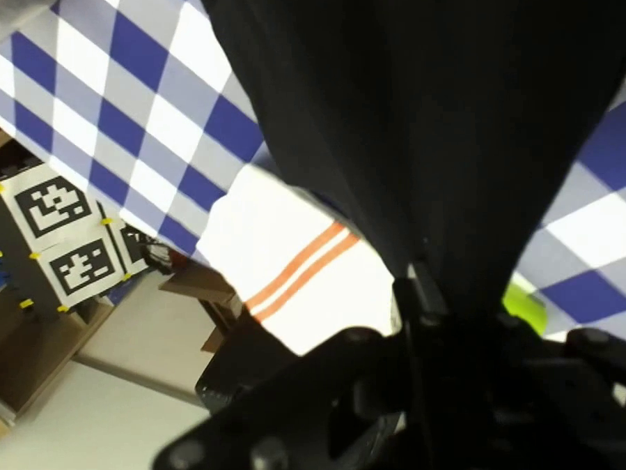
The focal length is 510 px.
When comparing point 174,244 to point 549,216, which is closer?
point 549,216

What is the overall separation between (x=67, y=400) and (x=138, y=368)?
23.2cm

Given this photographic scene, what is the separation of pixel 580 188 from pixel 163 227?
379mm

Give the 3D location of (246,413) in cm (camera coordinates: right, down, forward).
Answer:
(-1.2, 3.3, 9.6)

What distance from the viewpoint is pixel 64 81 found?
0.418m

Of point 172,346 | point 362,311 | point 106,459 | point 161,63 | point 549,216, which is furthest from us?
point 172,346

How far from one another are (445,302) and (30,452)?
1764 millimetres

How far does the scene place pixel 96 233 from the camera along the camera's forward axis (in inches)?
68.00

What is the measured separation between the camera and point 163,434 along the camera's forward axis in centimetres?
146.2

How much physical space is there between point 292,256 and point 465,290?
26.2 cm

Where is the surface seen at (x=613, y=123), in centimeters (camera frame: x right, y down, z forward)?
(14.4, -5.3, 23.8)

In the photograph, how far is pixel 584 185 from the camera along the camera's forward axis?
0.267 m

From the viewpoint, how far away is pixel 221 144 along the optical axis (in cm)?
38.3

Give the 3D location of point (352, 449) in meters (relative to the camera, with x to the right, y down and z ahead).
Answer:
(0.009, 0.049, 0.116)

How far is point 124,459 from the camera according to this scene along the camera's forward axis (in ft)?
4.738

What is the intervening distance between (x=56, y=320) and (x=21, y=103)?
1639mm

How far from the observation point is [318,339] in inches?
17.17

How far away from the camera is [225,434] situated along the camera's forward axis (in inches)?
3.57

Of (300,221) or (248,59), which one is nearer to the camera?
(248,59)

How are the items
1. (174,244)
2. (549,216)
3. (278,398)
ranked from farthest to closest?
(174,244)
(549,216)
(278,398)

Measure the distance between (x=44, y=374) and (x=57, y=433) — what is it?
0.235 meters

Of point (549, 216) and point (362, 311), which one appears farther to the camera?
point (362, 311)

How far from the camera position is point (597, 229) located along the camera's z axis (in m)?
0.282
